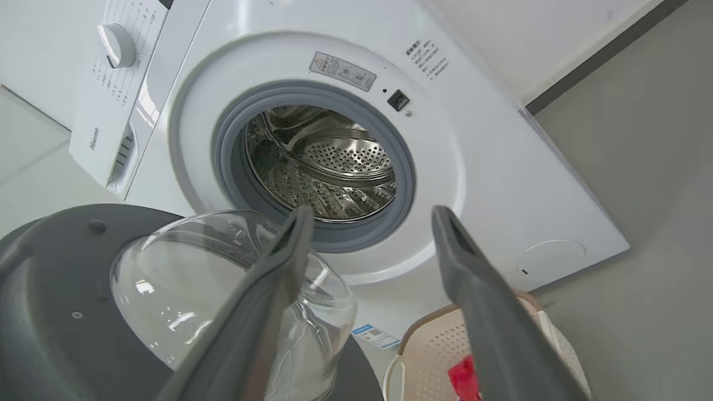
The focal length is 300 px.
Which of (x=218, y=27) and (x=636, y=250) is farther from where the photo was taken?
(x=636, y=250)

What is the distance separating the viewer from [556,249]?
1.622 ft

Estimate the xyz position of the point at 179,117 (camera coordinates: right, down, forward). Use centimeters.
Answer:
(-27.0, -12.6, 46.2)

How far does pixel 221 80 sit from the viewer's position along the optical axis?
0.414 m

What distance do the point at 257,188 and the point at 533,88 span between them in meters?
0.839

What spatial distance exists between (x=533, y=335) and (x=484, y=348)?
12 mm

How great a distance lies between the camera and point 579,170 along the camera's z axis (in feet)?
2.221

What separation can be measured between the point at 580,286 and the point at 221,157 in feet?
2.217

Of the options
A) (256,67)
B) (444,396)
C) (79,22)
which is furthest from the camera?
(79,22)

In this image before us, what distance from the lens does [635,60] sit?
714 millimetres

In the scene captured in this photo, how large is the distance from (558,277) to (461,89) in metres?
0.410

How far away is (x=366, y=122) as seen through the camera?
1.374ft

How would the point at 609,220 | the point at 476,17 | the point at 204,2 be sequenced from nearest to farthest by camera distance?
1. the point at 204,2
2. the point at 609,220
3. the point at 476,17

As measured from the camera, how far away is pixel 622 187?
0.571 m

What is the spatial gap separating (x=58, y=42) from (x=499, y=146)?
1561 millimetres

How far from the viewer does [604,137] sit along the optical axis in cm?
66.8

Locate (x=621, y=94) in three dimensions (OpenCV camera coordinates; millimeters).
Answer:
(645, -258, 692)

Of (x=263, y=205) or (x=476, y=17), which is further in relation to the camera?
(x=476, y=17)

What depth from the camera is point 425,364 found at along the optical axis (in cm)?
59.1

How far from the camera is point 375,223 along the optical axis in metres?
0.569

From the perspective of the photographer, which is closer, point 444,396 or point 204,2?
point 204,2

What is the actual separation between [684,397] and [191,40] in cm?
77.2

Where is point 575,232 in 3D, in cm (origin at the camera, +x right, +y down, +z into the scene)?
(34.9, 5.2, 46.5)
